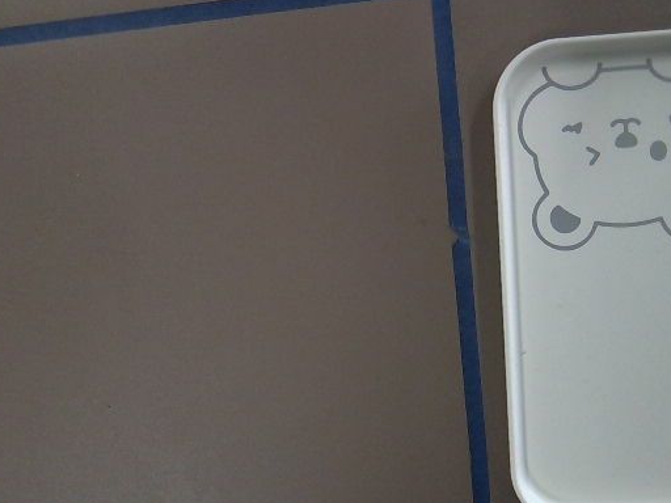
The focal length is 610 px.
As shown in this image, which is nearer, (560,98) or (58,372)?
(560,98)

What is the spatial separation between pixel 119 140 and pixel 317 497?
0.237m

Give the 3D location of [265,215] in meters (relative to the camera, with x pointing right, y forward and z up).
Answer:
(-0.040, 0.350, 0.020)

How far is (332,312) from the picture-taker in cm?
35.0

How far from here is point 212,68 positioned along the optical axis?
34.7 centimetres

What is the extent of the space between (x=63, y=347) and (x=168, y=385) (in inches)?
2.63

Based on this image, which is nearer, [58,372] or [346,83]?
[346,83]

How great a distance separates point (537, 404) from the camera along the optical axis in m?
0.338

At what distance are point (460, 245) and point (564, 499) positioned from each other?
157 mm

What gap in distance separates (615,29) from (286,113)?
0.599 ft

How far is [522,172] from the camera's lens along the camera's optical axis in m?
0.331

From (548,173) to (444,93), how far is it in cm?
7.1

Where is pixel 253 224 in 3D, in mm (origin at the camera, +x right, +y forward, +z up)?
(-47, 351, 15)

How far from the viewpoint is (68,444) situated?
37.2cm

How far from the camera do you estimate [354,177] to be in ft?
1.126

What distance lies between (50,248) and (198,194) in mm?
94

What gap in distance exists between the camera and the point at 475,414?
13.57 inches

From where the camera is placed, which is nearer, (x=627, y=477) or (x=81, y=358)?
(x=627, y=477)

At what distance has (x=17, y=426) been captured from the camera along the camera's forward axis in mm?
374

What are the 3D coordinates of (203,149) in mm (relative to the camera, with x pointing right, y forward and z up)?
(-74, 351, 57)

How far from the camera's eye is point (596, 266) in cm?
33.1
